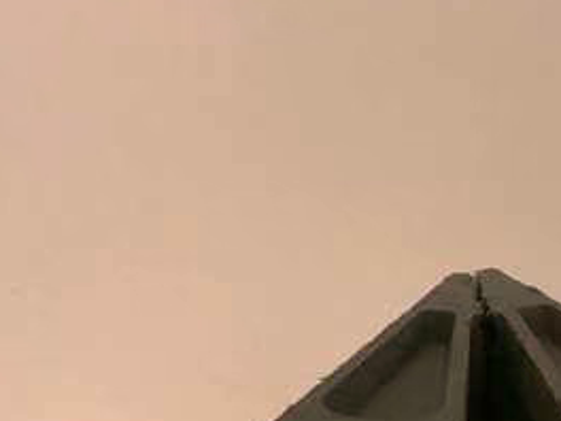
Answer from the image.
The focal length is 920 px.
Give me the depth of the spot at (x=260, y=364). (Unit: cm) Round it.
67 centimeters
depth from camera for the spot at (x=228, y=79)
(Unit: cm) Round it.
59 centimeters
What is the distance between the camera and the spot at (x=198, y=181)? (Unit: cm) Round it.
62 centimeters
Could you estimate how far the spot at (x=370, y=315) is from the camera? (Unit: cm) Round it.
64 centimeters
What's the z-distance of the spot at (x=200, y=162) from the camera? (Unit: cm) Round it.
62 centimeters
How far does the spot at (x=164, y=58) lie from the point of view of this shot? (Unit: cm) Round it.
59 centimeters
Find the depth of the spot at (x=100, y=215). (Unit: cm) Round it.
64 centimeters
